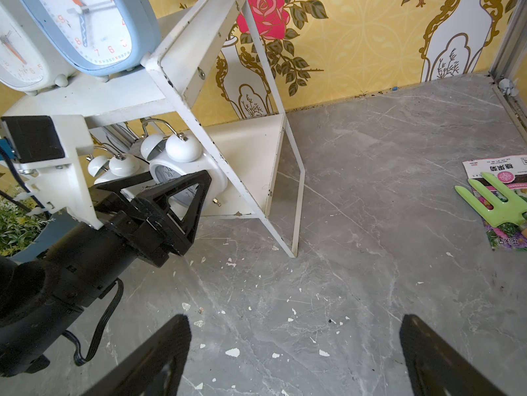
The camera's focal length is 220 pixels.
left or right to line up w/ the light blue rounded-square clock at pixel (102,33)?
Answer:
left
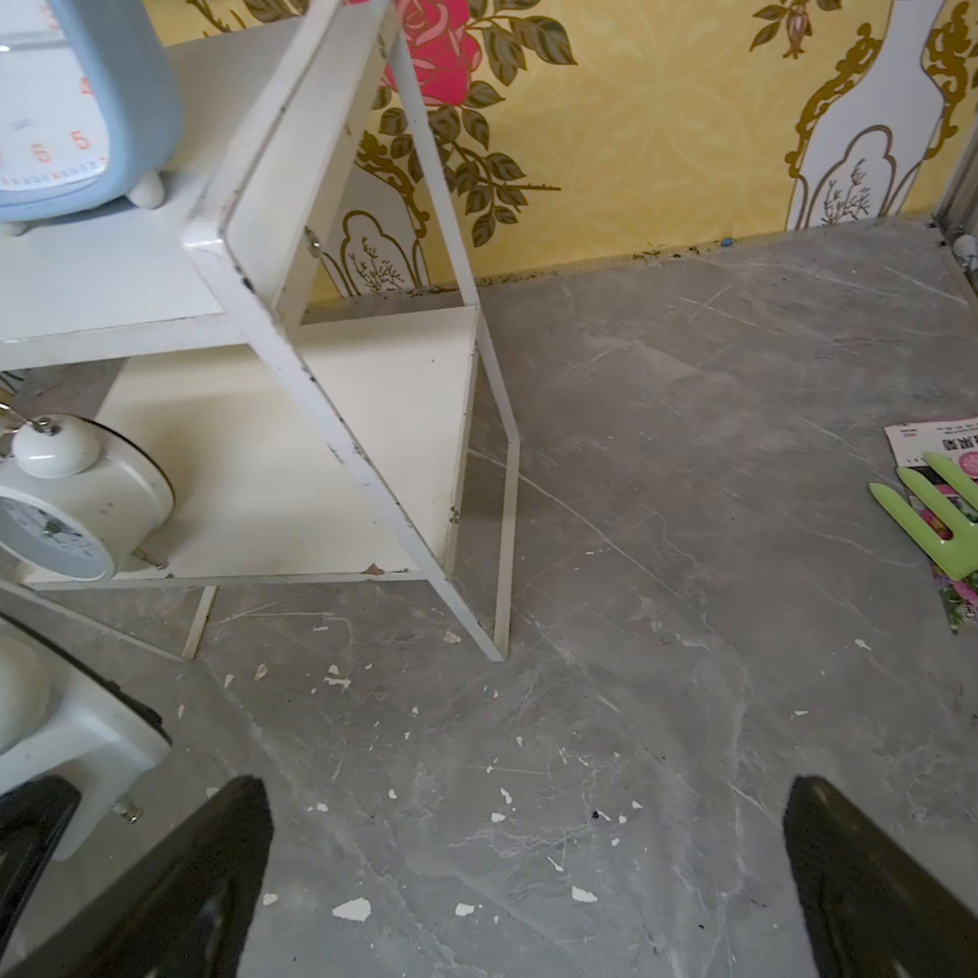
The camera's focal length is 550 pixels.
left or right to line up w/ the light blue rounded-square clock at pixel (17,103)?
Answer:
left
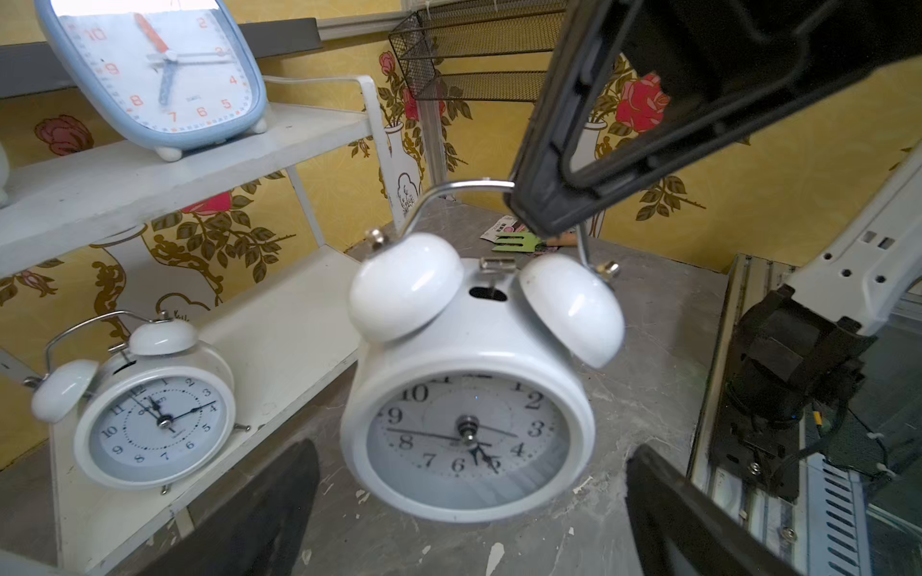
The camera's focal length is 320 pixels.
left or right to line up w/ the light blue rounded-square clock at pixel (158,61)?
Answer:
left
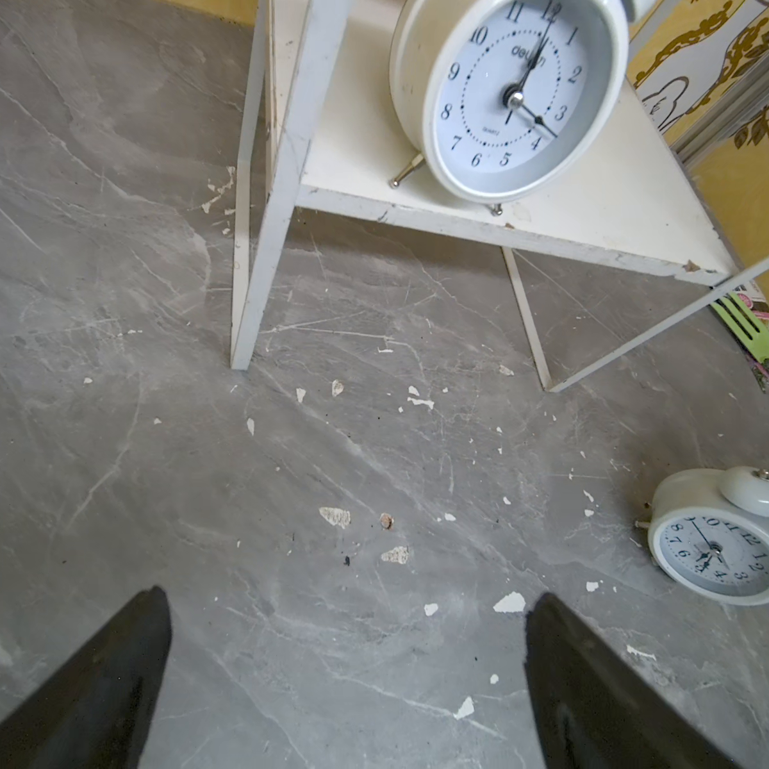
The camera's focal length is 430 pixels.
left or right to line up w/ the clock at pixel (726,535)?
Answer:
right
